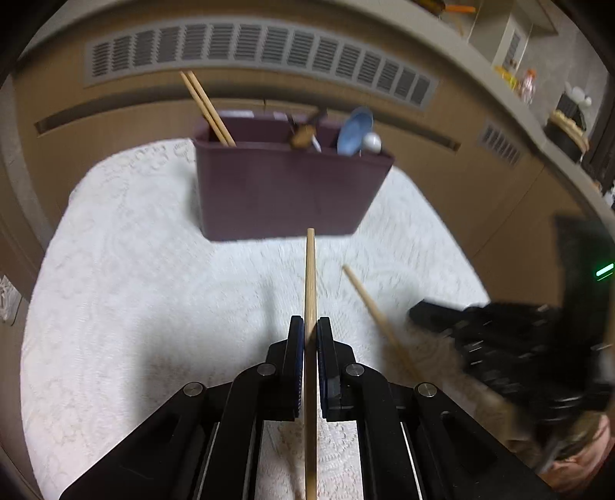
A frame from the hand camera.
Which is closer to the camera if you compare the purple holder at column 284, row 188 and point column 329, row 398?

point column 329, row 398

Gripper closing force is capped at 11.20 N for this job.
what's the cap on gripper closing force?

The closing force is capped at 11.20 N.

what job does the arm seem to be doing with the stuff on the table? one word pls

Sorting

Report the point-to-point distance between point column 497, row 209 and point column 266, row 125. Answer in mm. Number only.

884

Estimate how far point column 329, row 398 lies from the purple holder at column 284, row 188 in the physical scene. Answer in mm. Number only.

169

Now find how far point column 412, row 135 is from point column 398, row 358. Answer in mm. Number only.

412

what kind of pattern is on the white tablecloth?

faint swirly floral pattern

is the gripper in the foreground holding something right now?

Yes, it has a thin wooden stick between its jaws.

